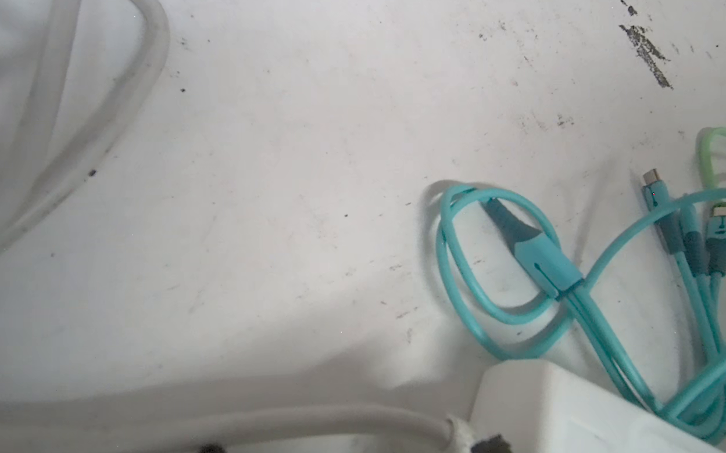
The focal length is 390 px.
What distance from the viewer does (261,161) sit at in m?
0.13

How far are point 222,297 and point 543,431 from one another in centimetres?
9.0

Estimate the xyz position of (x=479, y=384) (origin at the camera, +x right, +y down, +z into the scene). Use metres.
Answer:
(0.038, 0.048, 0.128)

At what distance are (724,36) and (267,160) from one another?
0.35 m

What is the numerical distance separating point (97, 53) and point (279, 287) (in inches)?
3.75

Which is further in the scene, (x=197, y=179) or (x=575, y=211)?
(x=575, y=211)

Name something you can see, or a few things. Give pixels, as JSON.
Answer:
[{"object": "white cord", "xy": [213, 424]}]

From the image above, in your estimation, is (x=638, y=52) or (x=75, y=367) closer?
(x=75, y=367)

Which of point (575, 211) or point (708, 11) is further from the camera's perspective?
point (708, 11)

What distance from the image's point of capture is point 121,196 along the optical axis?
0.369 feet

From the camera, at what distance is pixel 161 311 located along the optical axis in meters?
0.10

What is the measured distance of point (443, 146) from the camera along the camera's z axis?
163mm

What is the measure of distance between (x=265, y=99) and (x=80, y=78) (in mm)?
58

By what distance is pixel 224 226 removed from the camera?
0.12 metres

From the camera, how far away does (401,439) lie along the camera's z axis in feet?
0.37

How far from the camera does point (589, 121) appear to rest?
0.20 m

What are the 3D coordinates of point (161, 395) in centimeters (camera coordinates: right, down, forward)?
(-5.2, 4.1, 9.7)

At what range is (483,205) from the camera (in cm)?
15.7
